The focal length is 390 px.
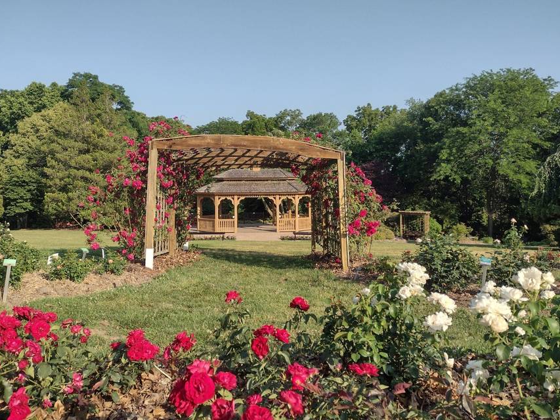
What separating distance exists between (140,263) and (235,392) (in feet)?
20.7

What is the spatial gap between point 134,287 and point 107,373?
4.40 m

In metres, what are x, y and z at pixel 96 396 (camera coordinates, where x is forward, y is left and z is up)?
(2.27, 1.07, -1.08)

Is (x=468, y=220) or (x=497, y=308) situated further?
(x=468, y=220)

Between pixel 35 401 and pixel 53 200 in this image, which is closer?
pixel 35 401

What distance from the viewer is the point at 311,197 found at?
32.6ft

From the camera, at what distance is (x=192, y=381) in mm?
1258

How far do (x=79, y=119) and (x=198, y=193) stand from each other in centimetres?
1238

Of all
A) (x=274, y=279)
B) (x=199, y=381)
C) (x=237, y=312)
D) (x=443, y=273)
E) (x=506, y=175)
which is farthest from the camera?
(x=506, y=175)

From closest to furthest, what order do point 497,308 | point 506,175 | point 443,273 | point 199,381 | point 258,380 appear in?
point 199,381 < point 497,308 < point 258,380 < point 443,273 < point 506,175

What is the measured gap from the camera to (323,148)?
25.1 feet

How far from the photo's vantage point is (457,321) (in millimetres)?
4685

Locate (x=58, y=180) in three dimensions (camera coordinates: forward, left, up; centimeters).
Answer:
(2593, 1477, 199)

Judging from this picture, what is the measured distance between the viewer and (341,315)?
2.60 m

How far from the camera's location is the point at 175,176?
9173 millimetres

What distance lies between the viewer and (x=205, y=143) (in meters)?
7.29

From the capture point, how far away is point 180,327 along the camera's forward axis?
14.4 ft

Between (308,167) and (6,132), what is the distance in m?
38.3

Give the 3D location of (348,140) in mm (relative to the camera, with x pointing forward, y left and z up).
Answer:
(34568, -6085, 6174)

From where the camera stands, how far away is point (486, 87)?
972 inches

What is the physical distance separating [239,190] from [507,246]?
739 inches

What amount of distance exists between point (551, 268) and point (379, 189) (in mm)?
21030
